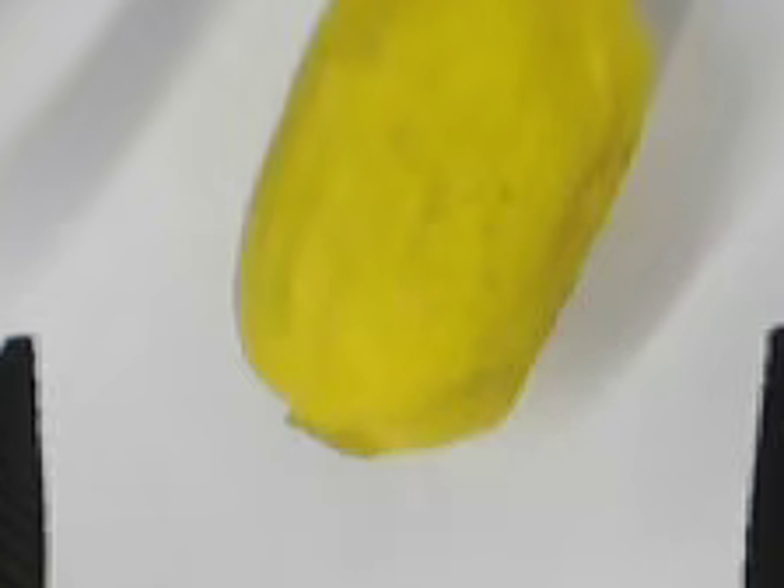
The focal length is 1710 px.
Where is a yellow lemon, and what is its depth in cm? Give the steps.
Location: (460, 124)
Edge pixels: (285, 119), (584, 248)
Size in pixels = √((584 - 285)² + (248 - 119)²) = 326 px
Real size ≈ 3.8 cm
Distance = focal length · real size / size in pixels = 1710 · 3.8 / 326 = 19.9 cm
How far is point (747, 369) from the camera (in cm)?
23.5
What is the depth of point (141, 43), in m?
0.252
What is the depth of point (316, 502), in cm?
24.8
